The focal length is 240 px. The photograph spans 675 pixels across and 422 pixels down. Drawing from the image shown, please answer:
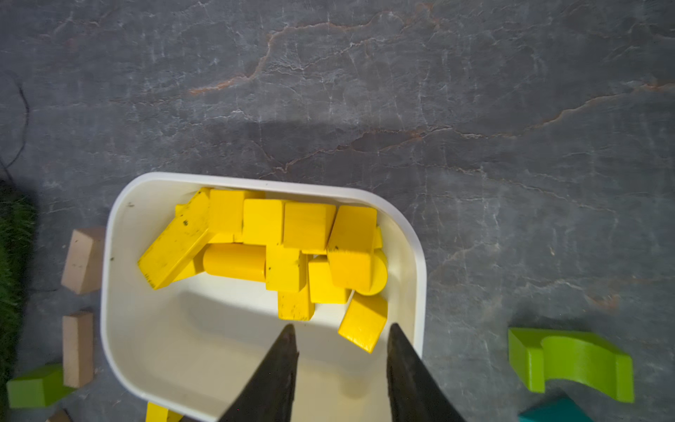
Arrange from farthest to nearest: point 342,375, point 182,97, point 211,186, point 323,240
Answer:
point 182,97 → point 342,375 → point 211,186 → point 323,240

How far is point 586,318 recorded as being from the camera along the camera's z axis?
178 mm

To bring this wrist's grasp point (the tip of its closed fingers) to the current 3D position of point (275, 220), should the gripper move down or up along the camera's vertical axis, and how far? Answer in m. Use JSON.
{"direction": "up", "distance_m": 0.041}

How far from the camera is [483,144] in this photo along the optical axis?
19.3cm

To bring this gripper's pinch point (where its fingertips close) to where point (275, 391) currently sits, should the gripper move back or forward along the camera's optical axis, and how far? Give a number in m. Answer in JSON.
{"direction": "back", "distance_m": 0.027}

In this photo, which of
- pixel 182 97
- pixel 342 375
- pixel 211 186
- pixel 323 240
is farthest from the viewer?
pixel 182 97

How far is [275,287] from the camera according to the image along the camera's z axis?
19.3cm

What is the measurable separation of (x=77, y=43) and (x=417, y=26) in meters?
0.389

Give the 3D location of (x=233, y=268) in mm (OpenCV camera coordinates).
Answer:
(-91, 51, 204)

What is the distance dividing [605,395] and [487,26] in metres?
0.279

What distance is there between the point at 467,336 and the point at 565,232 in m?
0.106

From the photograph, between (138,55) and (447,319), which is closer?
(447,319)

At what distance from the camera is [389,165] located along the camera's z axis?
0.208 meters

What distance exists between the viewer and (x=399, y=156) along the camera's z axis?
20.6 cm

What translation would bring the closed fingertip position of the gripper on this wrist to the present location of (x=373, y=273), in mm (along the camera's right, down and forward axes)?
(24, -5, 76)

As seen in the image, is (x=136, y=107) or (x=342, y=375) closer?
(x=342, y=375)

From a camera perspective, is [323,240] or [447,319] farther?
[447,319]

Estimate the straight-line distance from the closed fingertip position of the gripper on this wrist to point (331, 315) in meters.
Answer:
0.127

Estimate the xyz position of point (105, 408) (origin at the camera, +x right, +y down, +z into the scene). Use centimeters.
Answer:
(-27.2, 22.1, 27.6)

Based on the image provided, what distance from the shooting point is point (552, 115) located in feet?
0.600

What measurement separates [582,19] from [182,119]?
0.361m

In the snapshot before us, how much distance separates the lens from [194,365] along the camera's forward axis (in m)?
0.210

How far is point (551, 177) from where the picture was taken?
0.183 meters

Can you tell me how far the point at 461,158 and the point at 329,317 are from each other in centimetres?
17.2

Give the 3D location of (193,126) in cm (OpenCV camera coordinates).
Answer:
(-15.3, -7.7, 24.9)

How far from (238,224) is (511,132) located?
0.722 ft

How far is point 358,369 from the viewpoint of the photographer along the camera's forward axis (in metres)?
0.209
